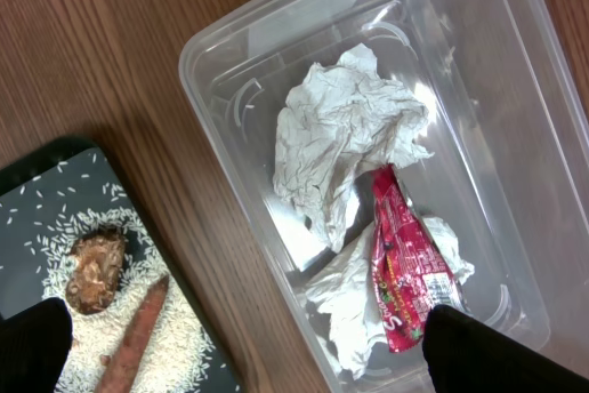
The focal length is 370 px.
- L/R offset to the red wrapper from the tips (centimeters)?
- right by 12.2 centimeters
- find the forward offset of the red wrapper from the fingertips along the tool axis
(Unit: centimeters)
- about 14.5 centimeters
